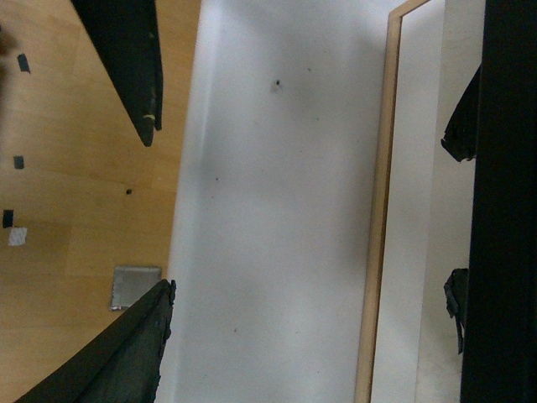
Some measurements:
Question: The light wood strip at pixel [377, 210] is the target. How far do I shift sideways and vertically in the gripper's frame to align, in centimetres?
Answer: 9 centimetres to the right, 9 centimetres down

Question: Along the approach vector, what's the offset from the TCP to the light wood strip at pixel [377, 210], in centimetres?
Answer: around 19 centimetres

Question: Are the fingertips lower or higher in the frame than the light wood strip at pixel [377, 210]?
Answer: lower

